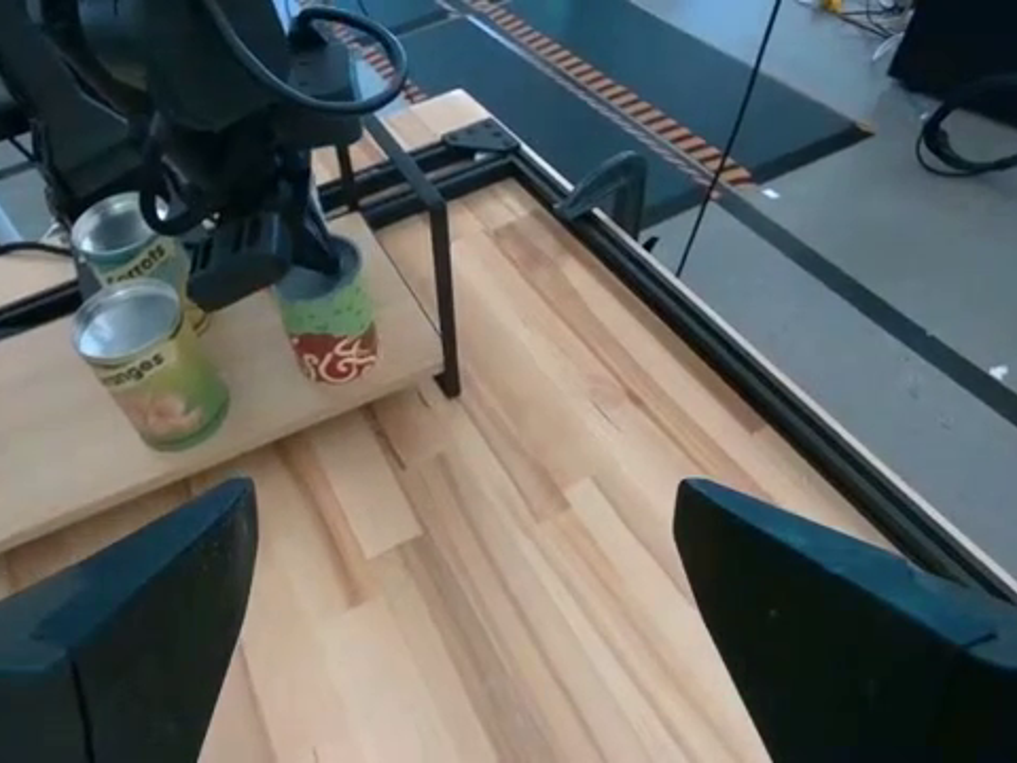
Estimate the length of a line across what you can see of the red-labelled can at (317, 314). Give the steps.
Physical size ≈ 5.9 cm
Edge pixels: (283, 322), (372, 302)
Size in the image = √((372 − 283)² + (322 − 302)²) = 91 px
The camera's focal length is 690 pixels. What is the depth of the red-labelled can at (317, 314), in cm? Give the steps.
Depth = focal length × physical size / size in the image = 690 × 5.9 / 91 = 44.7 cm
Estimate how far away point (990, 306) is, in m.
1.54
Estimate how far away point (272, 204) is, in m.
0.36
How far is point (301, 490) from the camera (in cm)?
49.2
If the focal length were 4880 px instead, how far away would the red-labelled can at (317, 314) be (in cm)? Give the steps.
Depth = focal length × physical size / size in the image = 4880 × 5.9 / 91 = 316.4 cm
